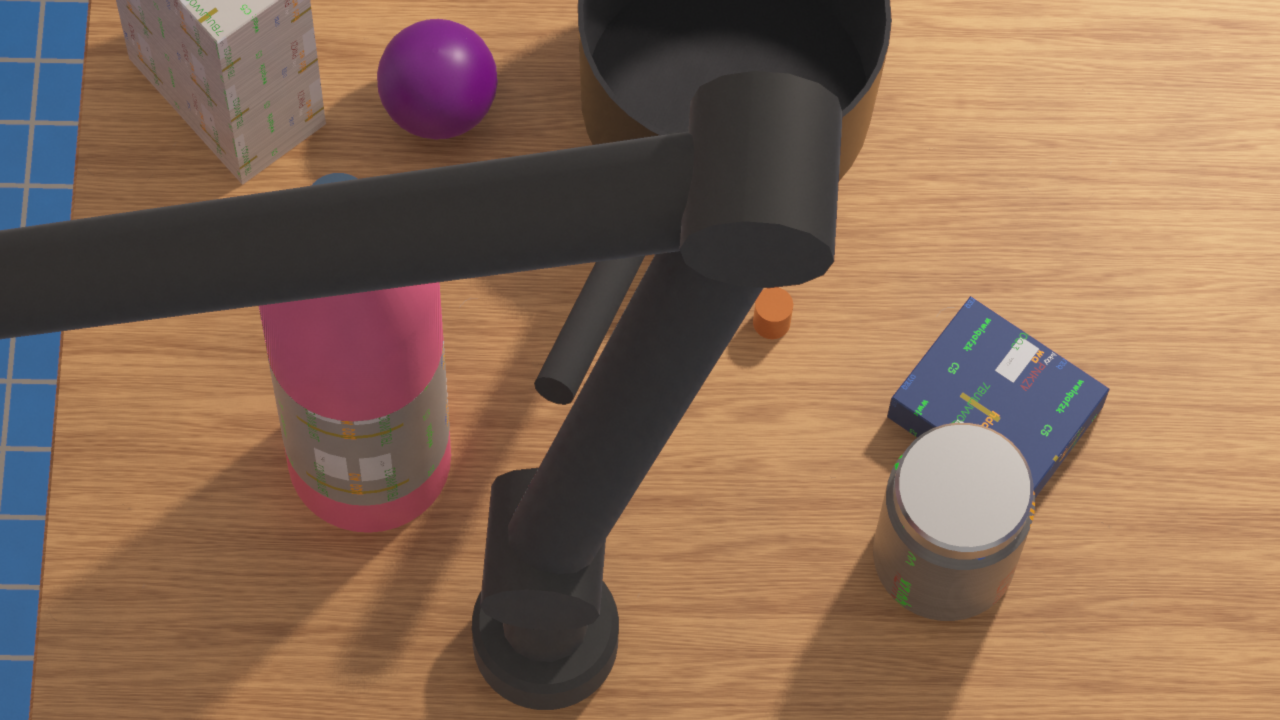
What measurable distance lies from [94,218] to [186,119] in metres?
0.529

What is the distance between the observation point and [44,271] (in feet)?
4.718

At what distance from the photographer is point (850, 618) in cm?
186.9

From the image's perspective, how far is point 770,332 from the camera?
192.3 cm

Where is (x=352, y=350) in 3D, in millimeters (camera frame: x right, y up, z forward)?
(-136, 4, 1666)

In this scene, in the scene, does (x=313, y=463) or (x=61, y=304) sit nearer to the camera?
(x=61, y=304)

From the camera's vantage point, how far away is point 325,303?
164.9 centimetres

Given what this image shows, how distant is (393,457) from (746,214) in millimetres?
525

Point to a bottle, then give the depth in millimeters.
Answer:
(362,401), 1718 millimeters

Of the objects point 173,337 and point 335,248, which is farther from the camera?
point 173,337

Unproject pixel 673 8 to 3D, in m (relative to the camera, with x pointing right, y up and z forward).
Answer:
(0.019, 0.200, 2.008)

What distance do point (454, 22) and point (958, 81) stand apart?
11.38 inches

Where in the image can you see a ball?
(437,79)

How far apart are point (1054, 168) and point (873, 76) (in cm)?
14.5

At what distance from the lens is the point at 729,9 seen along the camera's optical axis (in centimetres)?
200.9

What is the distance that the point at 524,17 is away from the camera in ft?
6.589

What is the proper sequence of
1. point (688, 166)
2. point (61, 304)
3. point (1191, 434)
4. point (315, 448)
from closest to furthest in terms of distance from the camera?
point (688, 166) → point (61, 304) → point (315, 448) → point (1191, 434)

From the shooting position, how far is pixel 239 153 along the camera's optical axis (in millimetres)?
1928

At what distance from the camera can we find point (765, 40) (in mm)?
2001
